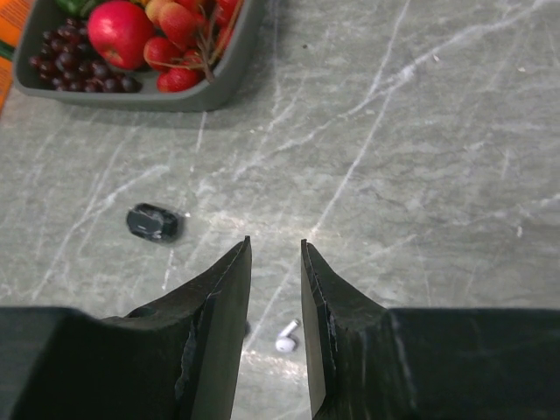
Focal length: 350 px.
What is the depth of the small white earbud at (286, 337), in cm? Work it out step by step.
Actual size ~ 2.5 cm
Edge pixels: (285, 351), (288, 324)
Size in pixels = sqrt((288 - 285)**2 + (351 - 324)**2) = 27 px
Distance = focal length * actual size / size in pixels = 350 * 2.5 / 27 = 32.4 cm
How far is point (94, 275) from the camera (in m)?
0.42
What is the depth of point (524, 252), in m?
0.28
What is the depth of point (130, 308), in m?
0.39
